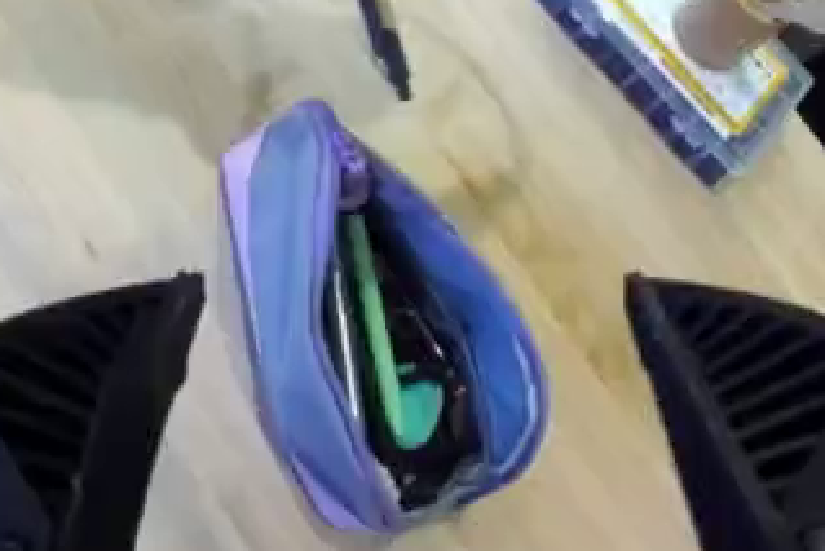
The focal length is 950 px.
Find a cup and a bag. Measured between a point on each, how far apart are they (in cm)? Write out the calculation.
Cup: at (720, 21), depth ~ 63.2 cm
Bag: at (301, 172), depth ~ 43.9 cm
Difference across the image ~ 28.0 cm
Depth difference = 63.2 - 43.9 = 19.3 cm
Distance = sqrt(difference across the image**2 + depth difference**2) = sqrt(28.0**2 + 19.3**2) = 34.0 cm
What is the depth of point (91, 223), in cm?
47.1
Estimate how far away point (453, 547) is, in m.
0.486
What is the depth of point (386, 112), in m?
0.574
